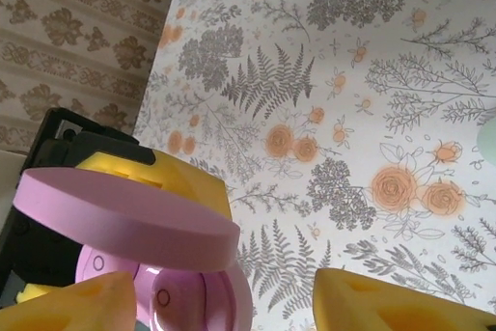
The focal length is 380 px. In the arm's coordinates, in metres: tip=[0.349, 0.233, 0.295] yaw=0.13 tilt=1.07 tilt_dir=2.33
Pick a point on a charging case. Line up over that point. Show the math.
Charging case: pixel (127, 223)
Where the gripper would land: (230, 286)
Error right in the picture ≈ 0.008 m (measured parallel to the ground, though from here the point appears left of the landing spot)
Error up in the picture ≈ 0.012 m
Picture right, in the arm's axes = (cos(yaw), sin(yaw)) = (cos(0.13), sin(0.13)) = (0.992, 0.130)
Picture up, in the arm's axes = (-sin(yaw), cos(yaw)) = (-0.130, 0.992)
Move = error right × picture right + error up × picture up = 0.008 × (0.992, 0.130) + 0.012 × (-0.130, 0.992) = (0.006, 0.013) m
Target = tip + move = (0.349, 0.233) + (0.006, 0.013) = (0.355, 0.246) m
Length of the move = √(0.006² + 0.013²) = 0.014 m
Already lined up (within 0.02 m)? 0.014 < 0.02, so yes
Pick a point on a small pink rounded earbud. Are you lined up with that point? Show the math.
Small pink rounded earbud: pixel (179, 292)
Where the gripper would land: (230, 286)
Error right in the picture ≈ -0.009 m
Error up in the picture ≈ -0.001 m
Picture right, in the arm's axes = (cos(yaw), sin(yaw)) = (cos(0.13), sin(0.13)) = (0.992, 0.130)
Picture up, in the arm's axes = (-sin(yaw), cos(yaw)) = (-0.130, 0.992)
Move = error right × picture right + error up × picture up = -0.009 × (0.992, 0.130) + (-0.001) × (-0.130, 0.992) = (-0.009, -0.002) m
Target = tip + move = (0.349, 0.233) + (-0.009, -0.002) = (0.340, 0.231) m
Length of the move = √((-0.009)² + (-0.002)²) = 0.009 m
Lined up (within 0.02 m)? 0.009 < 0.02, so yes
